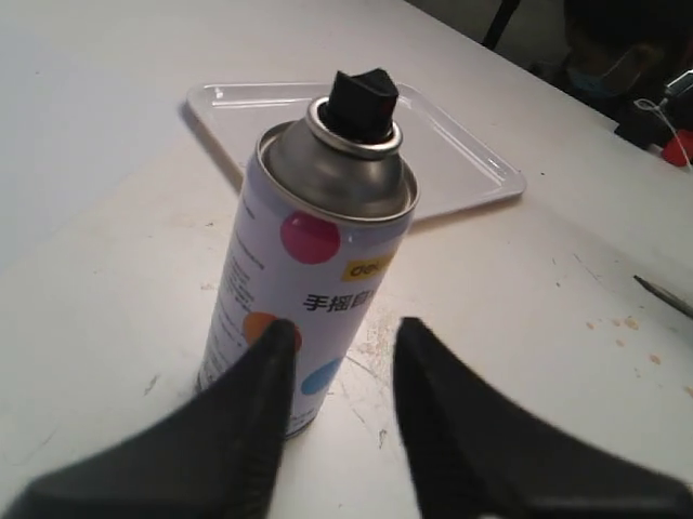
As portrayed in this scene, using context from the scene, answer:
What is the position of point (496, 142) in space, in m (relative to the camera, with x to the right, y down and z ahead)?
(0.155, -0.095, 0.544)

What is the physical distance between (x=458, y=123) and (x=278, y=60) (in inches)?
7.50

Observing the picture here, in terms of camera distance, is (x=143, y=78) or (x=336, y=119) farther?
(x=143, y=78)

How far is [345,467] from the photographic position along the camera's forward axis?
0.239 meters

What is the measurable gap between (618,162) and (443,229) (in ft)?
1.028

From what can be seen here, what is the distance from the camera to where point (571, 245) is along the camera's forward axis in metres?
0.436

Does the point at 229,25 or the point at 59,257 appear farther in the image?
the point at 229,25

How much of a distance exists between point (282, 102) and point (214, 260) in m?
0.210

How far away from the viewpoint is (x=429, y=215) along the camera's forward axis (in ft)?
1.314

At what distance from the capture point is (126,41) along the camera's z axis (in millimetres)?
470

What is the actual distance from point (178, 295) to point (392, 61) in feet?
1.467

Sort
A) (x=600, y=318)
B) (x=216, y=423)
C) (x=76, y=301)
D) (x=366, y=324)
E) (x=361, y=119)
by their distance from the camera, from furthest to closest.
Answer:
(x=600, y=318)
(x=366, y=324)
(x=76, y=301)
(x=361, y=119)
(x=216, y=423)

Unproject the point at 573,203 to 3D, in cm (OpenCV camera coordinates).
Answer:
(21.0, -2.9, 49.2)

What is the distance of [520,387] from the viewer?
0.999 ft

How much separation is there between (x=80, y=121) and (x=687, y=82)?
0.655 metres

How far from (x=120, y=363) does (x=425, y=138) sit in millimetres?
348

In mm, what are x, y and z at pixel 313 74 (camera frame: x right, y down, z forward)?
(-31, -163, 537)

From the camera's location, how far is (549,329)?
351 mm

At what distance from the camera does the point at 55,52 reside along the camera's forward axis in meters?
0.422

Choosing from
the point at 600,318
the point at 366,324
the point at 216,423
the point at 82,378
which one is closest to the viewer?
the point at 216,423

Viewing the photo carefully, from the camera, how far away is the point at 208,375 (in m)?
0.232

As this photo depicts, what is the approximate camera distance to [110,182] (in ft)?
1.080

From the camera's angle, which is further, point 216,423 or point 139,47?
point 139,47
